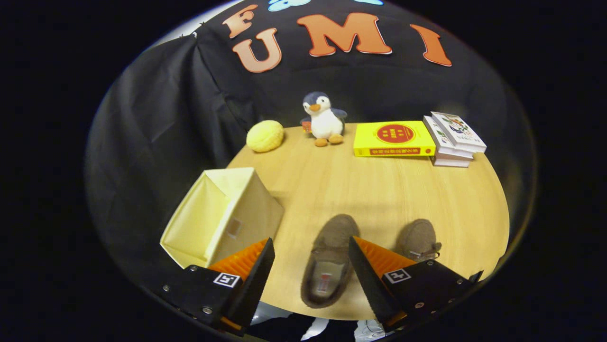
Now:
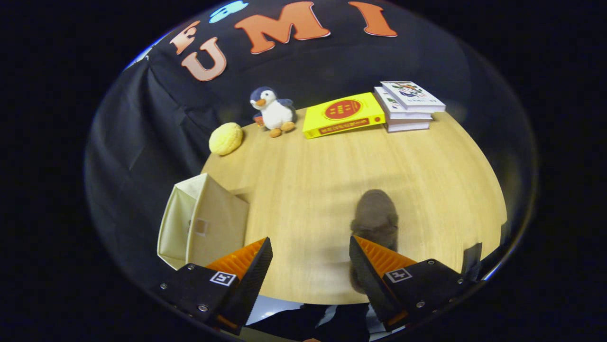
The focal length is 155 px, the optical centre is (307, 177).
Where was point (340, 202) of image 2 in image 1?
[384, 226]
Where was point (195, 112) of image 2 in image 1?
[235, 102]
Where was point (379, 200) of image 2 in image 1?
[426, 229]
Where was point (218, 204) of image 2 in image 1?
[257, 205]
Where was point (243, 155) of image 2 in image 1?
[281, 157]
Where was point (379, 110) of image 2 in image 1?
[430, 142]
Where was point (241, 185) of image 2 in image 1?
[276, 187]
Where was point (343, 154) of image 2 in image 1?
[391, 178]
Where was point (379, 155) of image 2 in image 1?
[423, 185]
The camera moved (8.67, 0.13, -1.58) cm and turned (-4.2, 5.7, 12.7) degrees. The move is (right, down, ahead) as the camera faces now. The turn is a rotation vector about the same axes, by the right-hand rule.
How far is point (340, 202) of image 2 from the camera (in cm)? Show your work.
Match in image 1: (384, 226)
Lens distortion: too large to triangulate
Depth by eye ≈ 35.2 cm
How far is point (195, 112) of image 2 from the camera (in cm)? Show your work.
Match in image 1: (235, 102)
Lens distortion: too large to triangulate
Depth by eye ≈ 85.4 cm
